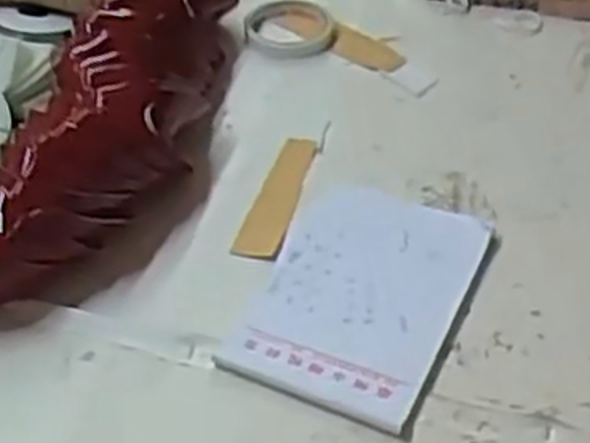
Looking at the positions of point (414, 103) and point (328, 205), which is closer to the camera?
point (328, 205)

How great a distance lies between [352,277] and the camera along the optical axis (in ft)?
2.65

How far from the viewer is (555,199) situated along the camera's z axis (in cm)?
87.0

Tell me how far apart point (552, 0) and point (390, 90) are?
0.23 metres

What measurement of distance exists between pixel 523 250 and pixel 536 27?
349 mm

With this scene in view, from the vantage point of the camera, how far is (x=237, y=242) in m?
0.84

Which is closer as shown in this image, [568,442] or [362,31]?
[568,442]

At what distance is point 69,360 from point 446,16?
1.911 feet

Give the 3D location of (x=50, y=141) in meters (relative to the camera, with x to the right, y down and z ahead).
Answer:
(-0.186, -0.061, 0.788)

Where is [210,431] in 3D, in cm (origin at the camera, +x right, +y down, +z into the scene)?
(-5.7, 14.1, 70.0)

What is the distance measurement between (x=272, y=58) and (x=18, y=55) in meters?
0.25

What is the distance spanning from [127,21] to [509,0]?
432 millimetres

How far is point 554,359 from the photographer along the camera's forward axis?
752 millimetres

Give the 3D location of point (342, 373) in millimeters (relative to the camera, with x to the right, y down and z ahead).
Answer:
(34, 108, 733)

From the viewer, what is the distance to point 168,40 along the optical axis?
95.3cm

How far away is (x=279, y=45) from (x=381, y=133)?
186 millimetres

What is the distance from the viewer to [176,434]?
0.70 metres

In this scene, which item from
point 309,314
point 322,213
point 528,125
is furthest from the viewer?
point 528,125

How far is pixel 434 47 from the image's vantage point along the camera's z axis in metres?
1.06

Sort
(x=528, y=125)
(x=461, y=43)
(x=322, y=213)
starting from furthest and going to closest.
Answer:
1. (x=461, y=43)
2. (x=528, y=125)
3. (x=322, y=213)

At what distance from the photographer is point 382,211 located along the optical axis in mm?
867

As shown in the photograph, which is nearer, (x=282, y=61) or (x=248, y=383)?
(x=248, y=383)

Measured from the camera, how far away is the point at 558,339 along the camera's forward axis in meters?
0.77
